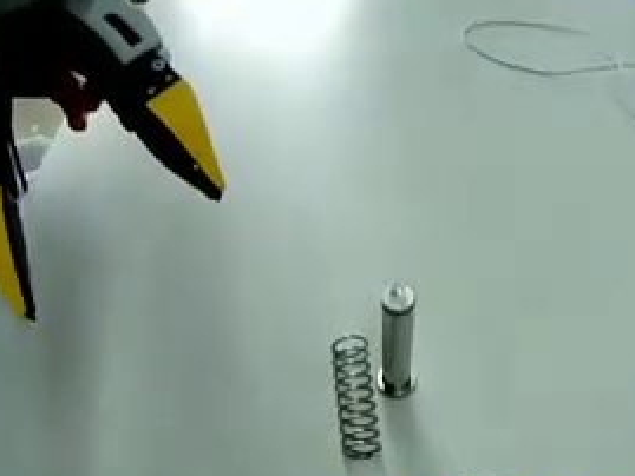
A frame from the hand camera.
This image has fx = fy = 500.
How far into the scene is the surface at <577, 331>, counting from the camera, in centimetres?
roughly 21.1 cm
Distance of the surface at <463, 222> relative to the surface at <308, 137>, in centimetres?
roughly 13.2 cm
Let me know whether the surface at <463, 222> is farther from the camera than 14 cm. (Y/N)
Y
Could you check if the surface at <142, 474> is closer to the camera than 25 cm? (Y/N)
Y
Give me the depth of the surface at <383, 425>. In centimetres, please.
roughly 19.1 cm
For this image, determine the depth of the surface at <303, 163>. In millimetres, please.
roughly 325 mm
